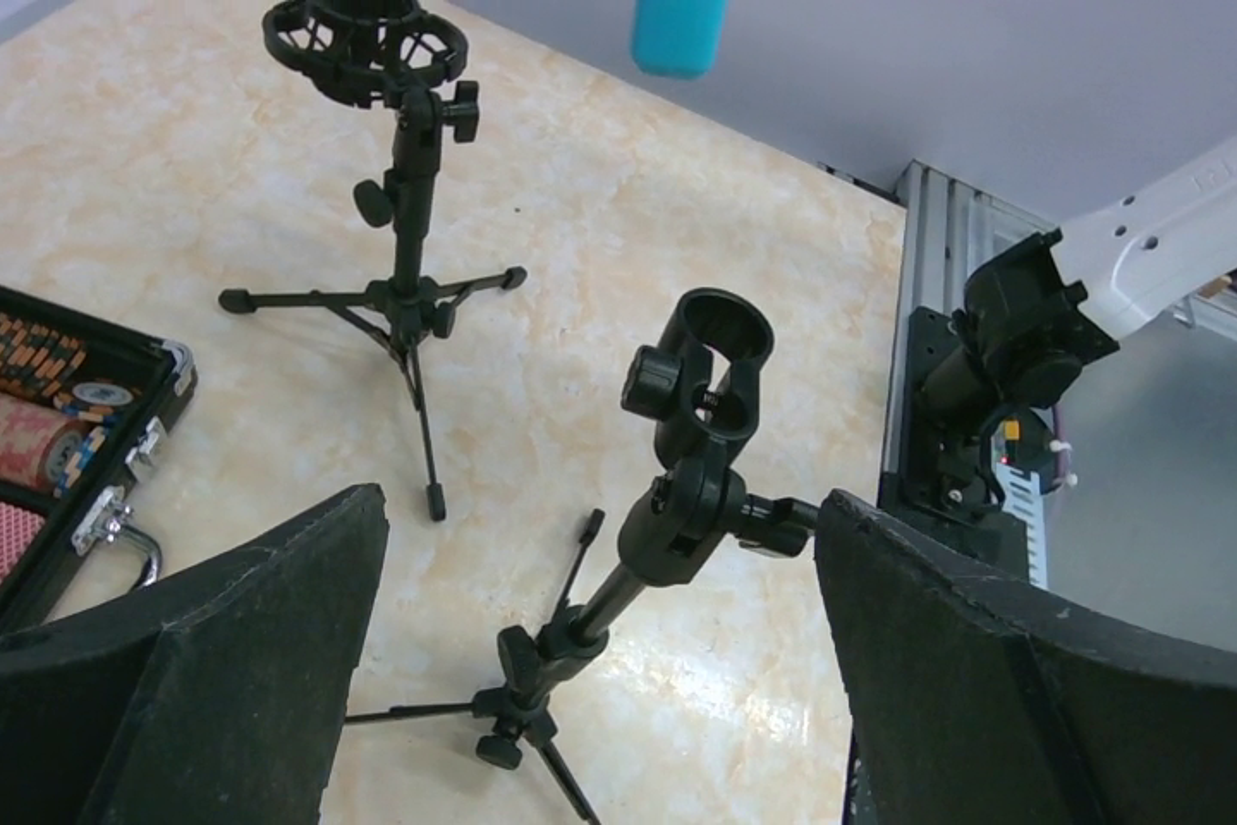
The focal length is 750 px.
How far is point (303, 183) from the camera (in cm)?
53.6
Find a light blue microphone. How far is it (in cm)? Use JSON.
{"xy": [674, 47], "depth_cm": 15.8}
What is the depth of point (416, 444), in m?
0.45
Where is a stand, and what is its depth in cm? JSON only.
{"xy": [694, 507], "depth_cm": 16.2}
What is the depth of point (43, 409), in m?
0.36
